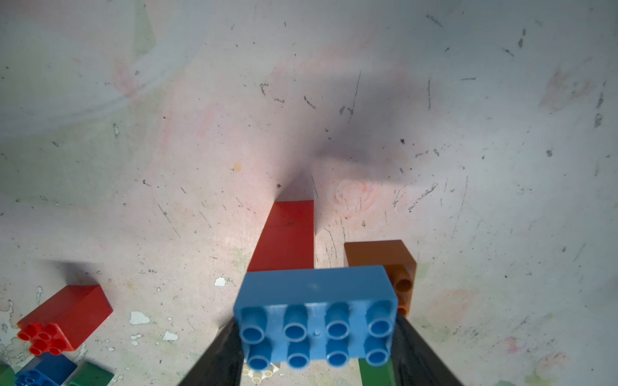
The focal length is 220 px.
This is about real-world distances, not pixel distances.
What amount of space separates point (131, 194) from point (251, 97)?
12.3 cm

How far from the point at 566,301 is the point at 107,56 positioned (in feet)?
1.396

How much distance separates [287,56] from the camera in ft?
0.455

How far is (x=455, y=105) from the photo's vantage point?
0.485 ft

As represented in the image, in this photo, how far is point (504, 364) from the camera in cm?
24.6

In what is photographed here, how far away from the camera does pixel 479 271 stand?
0.648 ft

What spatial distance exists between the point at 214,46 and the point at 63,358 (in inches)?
13.74

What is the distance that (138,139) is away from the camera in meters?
0.158

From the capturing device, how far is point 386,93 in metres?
0.146

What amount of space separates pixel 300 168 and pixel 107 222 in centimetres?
17.0

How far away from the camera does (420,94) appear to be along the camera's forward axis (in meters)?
0.146

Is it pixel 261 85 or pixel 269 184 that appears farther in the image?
pixel 269 184

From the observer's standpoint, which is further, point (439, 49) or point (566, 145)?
point (566, 145)

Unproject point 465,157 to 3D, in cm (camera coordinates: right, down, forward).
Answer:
(11.3, -2.9, 16.0)

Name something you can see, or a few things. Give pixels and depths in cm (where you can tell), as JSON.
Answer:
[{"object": "brown brick", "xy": [385, 255]}, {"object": "light blue oblong lego brick", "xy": [316, 310], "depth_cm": 7.7}]

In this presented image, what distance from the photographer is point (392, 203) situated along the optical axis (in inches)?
6.84

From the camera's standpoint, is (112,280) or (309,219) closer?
(309,219)

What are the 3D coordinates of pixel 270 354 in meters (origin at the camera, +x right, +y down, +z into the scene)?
(-0.016, 0.054, 0.081)
